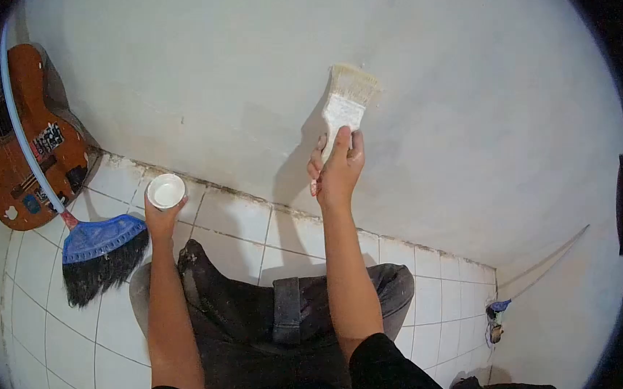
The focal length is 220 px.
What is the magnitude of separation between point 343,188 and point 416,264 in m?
0.68

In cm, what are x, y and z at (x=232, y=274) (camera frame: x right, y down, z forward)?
(-19.6, 20.0, 50.7)

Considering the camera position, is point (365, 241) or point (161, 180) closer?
point (161, 180)

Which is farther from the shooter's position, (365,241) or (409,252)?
(409,252)

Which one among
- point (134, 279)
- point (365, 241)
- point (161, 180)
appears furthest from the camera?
point (365, 241)

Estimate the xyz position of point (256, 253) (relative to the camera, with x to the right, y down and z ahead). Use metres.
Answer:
(-0.145, 0.158, 0.569)

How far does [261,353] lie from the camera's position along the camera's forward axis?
0.36 meters

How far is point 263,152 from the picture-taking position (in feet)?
1.55

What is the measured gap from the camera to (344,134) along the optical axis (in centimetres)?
33.1

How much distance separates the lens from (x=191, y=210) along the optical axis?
0.54 m

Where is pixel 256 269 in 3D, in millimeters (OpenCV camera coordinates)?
(-142, 195, 544)

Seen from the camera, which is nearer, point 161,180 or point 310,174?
point 310,174

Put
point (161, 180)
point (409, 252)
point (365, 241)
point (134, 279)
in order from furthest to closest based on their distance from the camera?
1. point (409, 252)
2. point (365, 241)
3. point (161, 180)
4. point (134, 279)

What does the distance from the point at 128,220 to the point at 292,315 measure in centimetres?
42.8

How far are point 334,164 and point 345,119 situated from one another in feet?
0.24

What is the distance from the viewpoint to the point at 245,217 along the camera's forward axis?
0.60 m

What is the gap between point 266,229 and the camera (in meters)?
0.61

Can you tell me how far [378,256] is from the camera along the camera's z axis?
73.7 centimetres

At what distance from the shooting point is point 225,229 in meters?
0.56

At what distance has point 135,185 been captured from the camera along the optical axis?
1.591ft

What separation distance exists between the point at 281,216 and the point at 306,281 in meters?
0.23

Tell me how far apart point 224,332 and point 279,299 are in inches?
5.32

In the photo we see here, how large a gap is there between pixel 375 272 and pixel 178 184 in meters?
0.51
